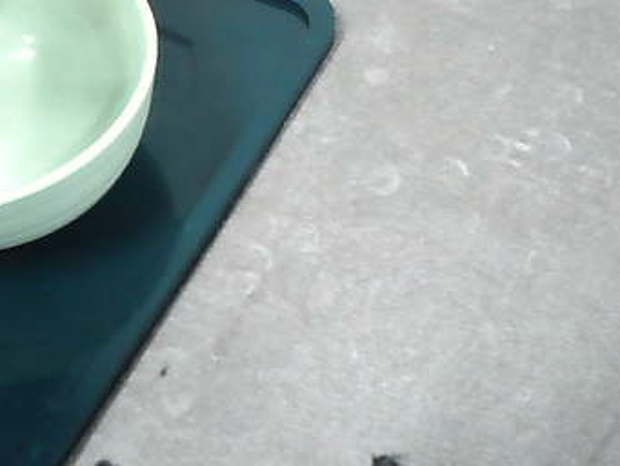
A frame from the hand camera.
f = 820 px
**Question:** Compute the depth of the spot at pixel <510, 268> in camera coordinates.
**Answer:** 30.9 cm.

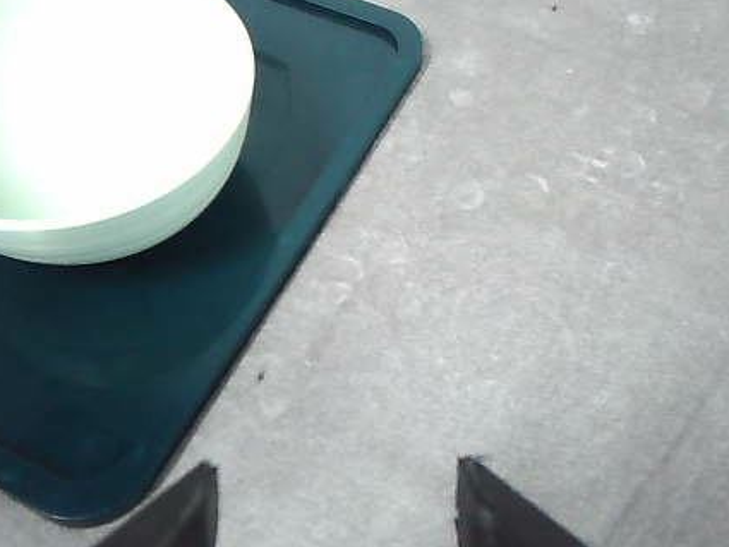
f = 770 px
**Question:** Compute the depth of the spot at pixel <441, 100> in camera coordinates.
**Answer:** 35.6 cm.

